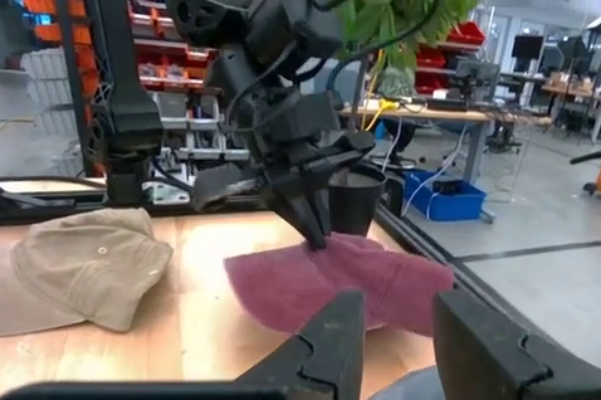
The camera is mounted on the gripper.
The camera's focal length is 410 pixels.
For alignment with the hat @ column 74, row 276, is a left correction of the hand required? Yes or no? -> Yes
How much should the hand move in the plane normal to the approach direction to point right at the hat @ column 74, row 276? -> Left: 27.1 cm, down: 11.7 cm
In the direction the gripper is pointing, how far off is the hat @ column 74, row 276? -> ~23.5 cm
